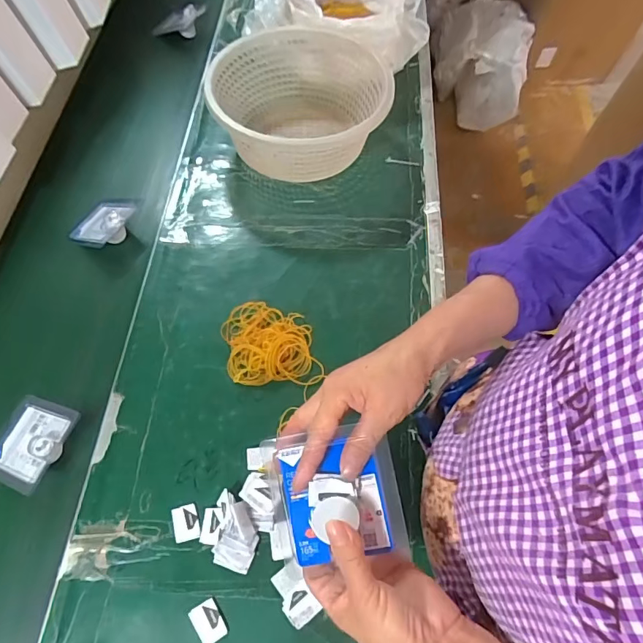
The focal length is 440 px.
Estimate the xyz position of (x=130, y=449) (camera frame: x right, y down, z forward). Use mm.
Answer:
(-227, 152, 494)

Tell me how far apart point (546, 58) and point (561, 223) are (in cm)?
228.9

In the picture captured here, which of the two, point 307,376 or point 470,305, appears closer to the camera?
point 470,305

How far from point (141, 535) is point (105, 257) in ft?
1.373

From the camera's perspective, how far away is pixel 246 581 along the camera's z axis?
0.433 m

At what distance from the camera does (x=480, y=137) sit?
204.6 cm

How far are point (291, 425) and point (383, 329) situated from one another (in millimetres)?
277

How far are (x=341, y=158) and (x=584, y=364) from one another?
0.523 meters

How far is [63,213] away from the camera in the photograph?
0.948 meters

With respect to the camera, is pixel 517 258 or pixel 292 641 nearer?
pixel 517 258

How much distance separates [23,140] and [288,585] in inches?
29.82

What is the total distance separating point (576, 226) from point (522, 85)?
2181mm

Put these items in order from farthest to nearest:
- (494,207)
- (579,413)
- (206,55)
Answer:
(494,207) > (206,55) > (579,413)

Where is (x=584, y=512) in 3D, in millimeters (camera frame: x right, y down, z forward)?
(129, 95, 216)

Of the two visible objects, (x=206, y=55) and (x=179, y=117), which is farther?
(x=179, y=117)

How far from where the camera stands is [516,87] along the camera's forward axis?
7.003 feet

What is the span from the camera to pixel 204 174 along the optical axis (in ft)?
2.360

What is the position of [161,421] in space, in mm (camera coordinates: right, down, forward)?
(-196, 122, 513)

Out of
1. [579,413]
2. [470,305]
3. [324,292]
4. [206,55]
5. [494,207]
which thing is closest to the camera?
[579,413]

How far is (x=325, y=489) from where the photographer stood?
325 millimetres

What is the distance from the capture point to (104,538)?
439 millimetres

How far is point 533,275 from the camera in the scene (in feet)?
1.140

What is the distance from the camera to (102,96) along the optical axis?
0.915m
